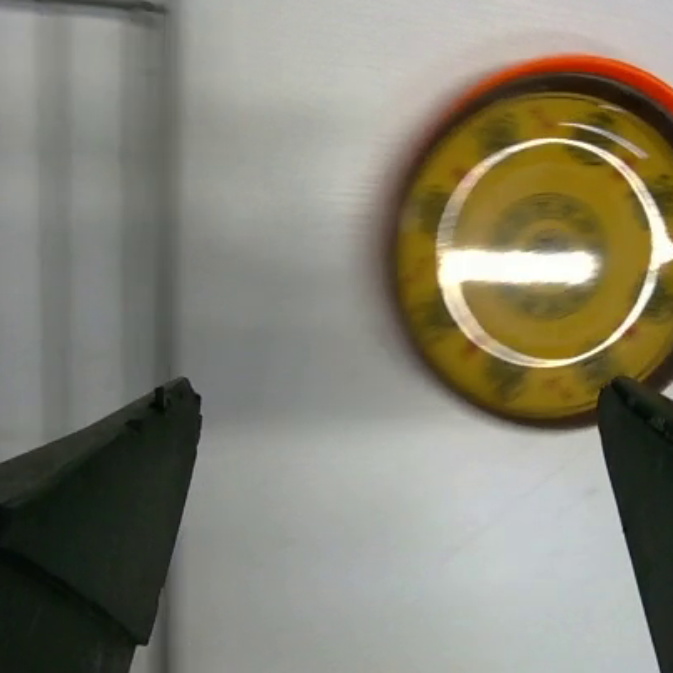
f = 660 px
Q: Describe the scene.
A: A round, shiny yellow-brown object with a dark rim and an orange edge sits on a pale surface at the upper right. Dark gripper fingers reach in from the lower left and right. A grey, see-through-looking edge runs down the left side, and the image is somewhat blurry.
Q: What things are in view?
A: A round yellow-brown object, dark gripper fingers, a pale surface, and a greyish panel-like shape.
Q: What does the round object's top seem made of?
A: It looks like a glossy, smooth material, perhaps metal or plastic.
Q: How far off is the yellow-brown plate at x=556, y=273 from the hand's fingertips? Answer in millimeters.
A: 165 mm
